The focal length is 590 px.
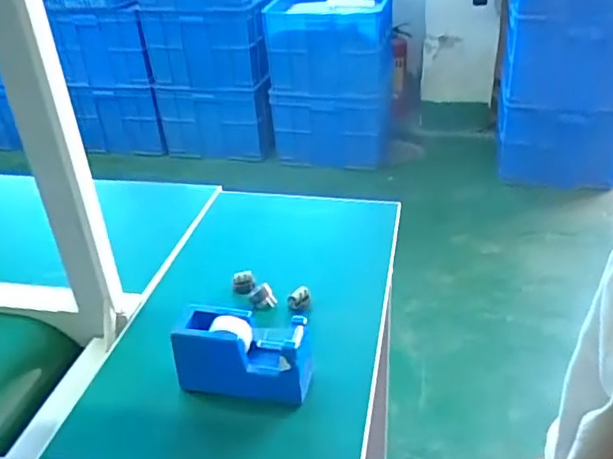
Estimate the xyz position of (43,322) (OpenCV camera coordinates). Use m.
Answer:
(-0.325, 0.115, 0.749)

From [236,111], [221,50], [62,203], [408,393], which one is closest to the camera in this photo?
[62,203]

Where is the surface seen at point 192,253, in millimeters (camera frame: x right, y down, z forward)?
(-164, 35, 860)

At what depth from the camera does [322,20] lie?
6.235ft

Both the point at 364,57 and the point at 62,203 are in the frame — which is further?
the point at 364,57

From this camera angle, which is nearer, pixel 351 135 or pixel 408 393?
pixel 408 393

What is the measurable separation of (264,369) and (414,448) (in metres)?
0.91

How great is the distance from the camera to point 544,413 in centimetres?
143.7

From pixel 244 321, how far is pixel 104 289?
0.20 metres

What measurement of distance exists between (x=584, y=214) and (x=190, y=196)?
5.622 feet

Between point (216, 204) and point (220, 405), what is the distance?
37.1cm

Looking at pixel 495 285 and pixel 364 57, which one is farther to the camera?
pixel 364 57

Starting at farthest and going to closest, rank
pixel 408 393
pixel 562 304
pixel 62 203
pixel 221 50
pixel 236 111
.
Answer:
1. pixel 236 111
2. pixel 221 50
3. pixel 562 304
4. pixel 408 393
5. pixel 62 203

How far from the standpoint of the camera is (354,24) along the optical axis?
6.586 ft

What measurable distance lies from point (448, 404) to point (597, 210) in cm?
120.4

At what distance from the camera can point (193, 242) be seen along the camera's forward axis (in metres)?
0.86

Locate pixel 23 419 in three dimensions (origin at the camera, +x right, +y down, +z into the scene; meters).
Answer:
(-0.365, 0.245, 0.780)

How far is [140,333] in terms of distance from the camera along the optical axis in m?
0.69

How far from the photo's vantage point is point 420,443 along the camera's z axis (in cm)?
136.5

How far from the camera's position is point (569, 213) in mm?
2206

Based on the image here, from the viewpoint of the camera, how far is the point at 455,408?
1450 millimetres

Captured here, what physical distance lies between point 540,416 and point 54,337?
1.17 m

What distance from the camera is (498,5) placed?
6.966 feet
